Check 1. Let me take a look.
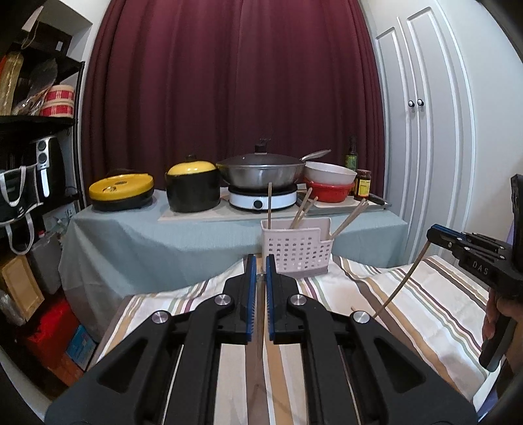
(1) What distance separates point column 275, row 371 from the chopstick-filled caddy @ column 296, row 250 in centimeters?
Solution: Approximately 29.0 cm.
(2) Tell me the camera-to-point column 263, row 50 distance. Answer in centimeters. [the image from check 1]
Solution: That's 82.9 cm.
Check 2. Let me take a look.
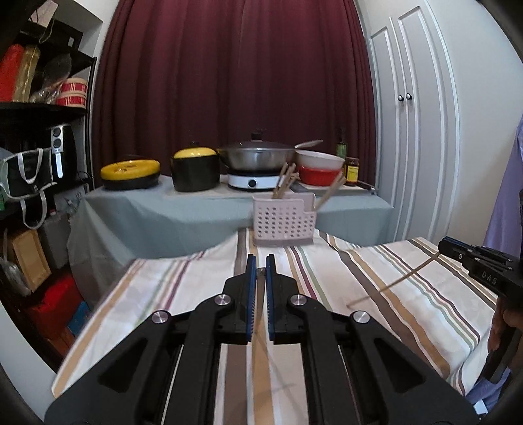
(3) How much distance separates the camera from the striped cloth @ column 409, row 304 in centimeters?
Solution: That's 31.0 cm.
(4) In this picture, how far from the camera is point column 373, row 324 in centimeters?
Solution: About 5.7 cm from the camera.
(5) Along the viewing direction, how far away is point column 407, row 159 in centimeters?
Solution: Point column 407, row 159 sits about 84.1 cm away.
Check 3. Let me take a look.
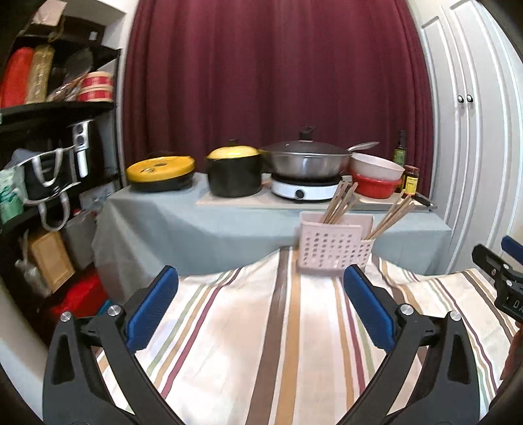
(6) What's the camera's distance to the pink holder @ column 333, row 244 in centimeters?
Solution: Roughly 43.0 cm.
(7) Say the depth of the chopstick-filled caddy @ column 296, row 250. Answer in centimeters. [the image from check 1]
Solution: It's about 48.4 cm away.
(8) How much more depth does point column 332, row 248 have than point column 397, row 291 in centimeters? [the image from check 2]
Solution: Around 21.0 cm, I think.
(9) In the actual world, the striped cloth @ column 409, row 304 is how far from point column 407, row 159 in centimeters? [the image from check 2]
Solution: It's about 84.8 cm.
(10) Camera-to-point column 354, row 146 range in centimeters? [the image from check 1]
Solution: It's 79.9 cm away.
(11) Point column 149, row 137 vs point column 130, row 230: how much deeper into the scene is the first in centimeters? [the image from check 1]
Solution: Looks like 35.5 cm.
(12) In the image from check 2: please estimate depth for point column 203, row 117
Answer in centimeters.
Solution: About 104.2 cm.
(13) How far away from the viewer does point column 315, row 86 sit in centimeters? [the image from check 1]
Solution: Maybe 95.5 cm.
